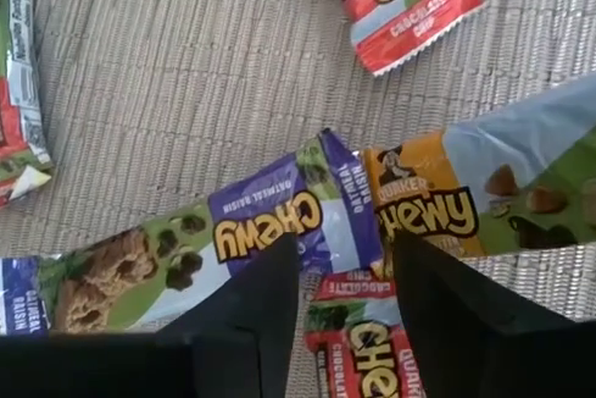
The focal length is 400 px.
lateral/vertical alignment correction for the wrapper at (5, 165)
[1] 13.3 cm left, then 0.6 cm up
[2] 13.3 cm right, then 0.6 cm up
1

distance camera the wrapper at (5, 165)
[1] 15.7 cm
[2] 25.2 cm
1

